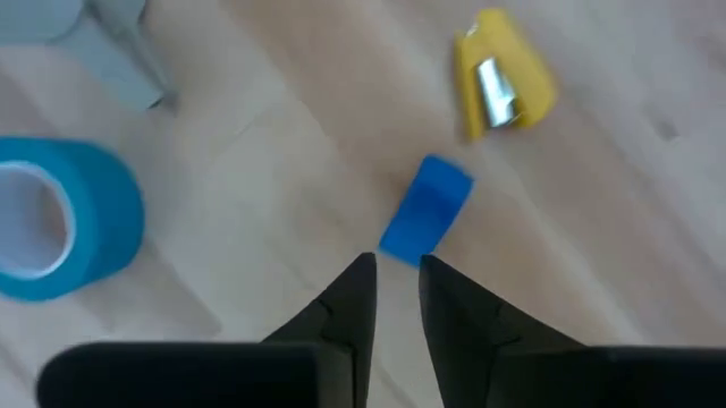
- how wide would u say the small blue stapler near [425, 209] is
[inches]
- 0.7 inches
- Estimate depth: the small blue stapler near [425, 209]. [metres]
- 0.125 metres
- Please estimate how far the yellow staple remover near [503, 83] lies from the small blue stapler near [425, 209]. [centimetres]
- 4.8 centimetres
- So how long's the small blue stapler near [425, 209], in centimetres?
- 3.9 centimetres
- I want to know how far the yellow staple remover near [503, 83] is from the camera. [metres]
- 0.120 metres
